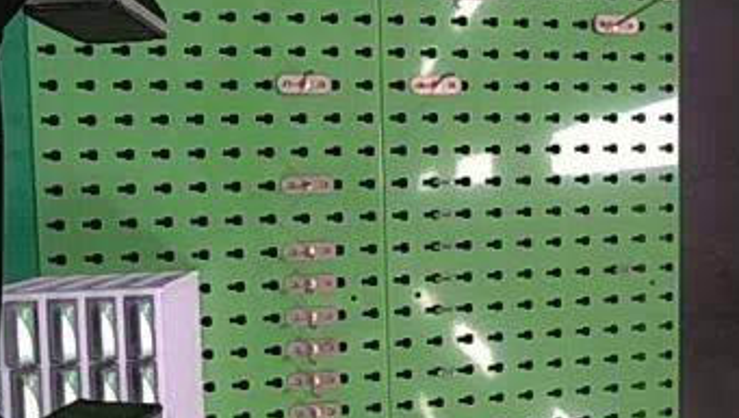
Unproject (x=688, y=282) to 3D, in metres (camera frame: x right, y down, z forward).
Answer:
(1.200, 0.277, 1.683)

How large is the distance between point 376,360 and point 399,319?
0.074m

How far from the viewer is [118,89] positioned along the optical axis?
2.280ft

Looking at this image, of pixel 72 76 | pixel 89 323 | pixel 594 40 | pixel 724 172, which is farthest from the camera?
pixel 724 172

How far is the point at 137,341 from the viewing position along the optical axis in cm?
55.7

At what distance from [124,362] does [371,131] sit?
0.447 metres

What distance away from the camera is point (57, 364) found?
54.5cm

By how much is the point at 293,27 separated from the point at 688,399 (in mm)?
1944

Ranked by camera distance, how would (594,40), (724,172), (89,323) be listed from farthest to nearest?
1. (724,172)
2. (594,40)
3. (89,323)

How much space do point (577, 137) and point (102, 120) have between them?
0.722 m

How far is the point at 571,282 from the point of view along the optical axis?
744 millimetres

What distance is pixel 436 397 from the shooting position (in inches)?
28.81

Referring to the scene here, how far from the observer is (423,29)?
2.367 feet

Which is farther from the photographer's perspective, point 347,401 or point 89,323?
point 347,401

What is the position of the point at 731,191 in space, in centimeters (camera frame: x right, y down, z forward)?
(135.9, -6.6, 167.4)

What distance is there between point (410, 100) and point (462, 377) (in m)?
0.446

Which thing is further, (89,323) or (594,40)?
(594,40)

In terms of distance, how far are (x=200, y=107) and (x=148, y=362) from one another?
36.2 centimetres

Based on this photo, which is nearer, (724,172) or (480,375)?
(480,375)

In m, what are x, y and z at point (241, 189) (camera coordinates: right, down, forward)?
(-0.189, -0.029, 0.708)

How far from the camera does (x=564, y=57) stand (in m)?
0.736

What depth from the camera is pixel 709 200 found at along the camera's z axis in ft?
5.502

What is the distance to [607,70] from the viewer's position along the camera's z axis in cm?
74.2
